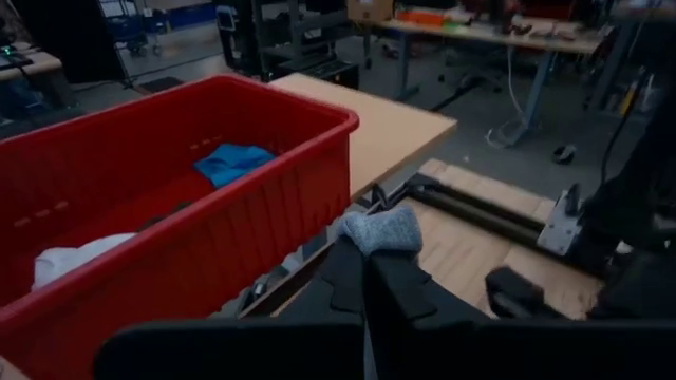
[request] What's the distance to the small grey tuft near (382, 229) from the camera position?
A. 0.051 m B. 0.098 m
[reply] B
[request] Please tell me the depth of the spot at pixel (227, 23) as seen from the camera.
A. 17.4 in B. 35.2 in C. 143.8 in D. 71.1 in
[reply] C
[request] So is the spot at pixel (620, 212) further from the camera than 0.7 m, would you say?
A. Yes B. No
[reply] B
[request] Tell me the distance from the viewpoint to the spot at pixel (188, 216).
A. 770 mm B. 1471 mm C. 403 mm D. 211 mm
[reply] C
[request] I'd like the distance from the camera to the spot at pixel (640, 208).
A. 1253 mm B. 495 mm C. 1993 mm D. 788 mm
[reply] B
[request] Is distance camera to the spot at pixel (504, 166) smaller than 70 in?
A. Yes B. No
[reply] B
